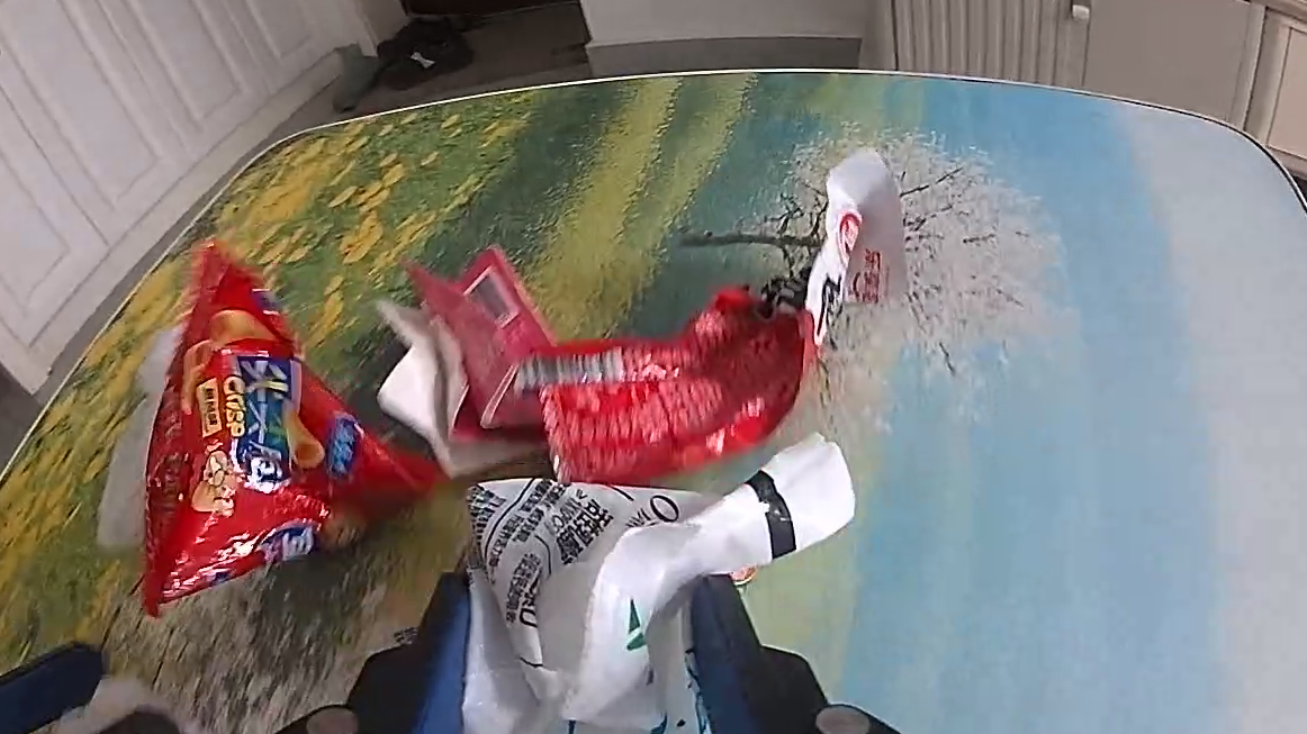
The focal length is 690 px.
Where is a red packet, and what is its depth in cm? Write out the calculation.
Position in the image: (630, 410)
Endpoints: (663, 341), (704, 462)
Apparent size = √((704 - 663)² + (462 - 341)²) = 128 px
True size ≈ 3.0 cm
Distance from the camera = focal length × true size / apparent size = 690 × 3.0 / 128 = 16.2 cm
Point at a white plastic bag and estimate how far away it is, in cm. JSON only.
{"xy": [580, 685], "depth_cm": 10.5}
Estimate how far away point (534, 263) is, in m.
0.22
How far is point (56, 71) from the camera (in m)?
1.09
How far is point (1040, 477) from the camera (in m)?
0.13
